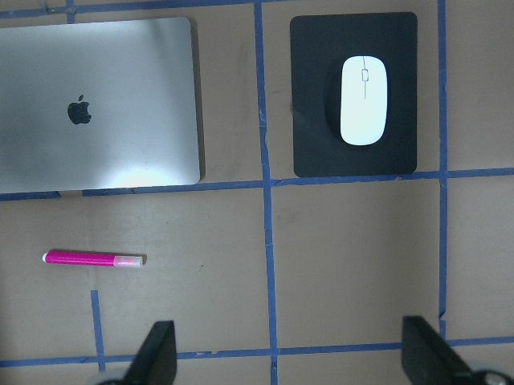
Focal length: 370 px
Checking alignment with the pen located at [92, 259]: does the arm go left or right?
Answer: left
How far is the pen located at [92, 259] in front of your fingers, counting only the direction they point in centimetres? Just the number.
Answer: 34.3
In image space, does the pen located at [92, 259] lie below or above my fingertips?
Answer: above
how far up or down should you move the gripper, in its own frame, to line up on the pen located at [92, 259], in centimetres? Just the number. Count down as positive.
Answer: 7.2
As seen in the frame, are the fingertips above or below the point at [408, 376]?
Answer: above
